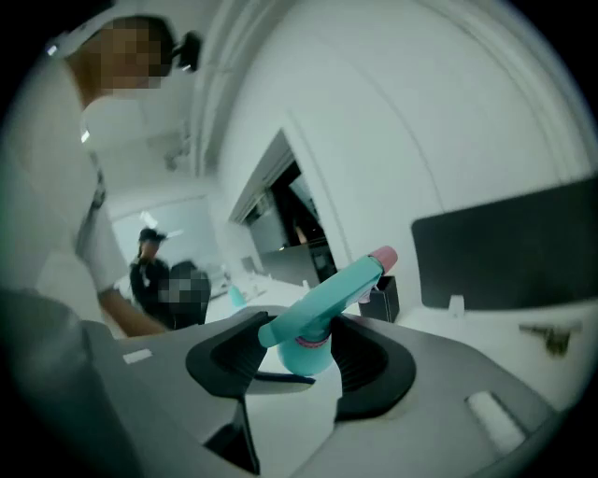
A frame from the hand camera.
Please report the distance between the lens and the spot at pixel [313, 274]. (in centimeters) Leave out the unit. 65.3
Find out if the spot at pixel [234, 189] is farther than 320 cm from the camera No
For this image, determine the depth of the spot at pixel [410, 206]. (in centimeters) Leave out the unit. 44.0
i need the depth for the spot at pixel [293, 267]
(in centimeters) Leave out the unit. 78.5
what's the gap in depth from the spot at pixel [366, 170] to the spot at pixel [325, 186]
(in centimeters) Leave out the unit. 17.6
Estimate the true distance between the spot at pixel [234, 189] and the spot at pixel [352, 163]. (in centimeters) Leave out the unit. 157.8
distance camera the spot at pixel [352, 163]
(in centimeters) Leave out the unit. 55.6
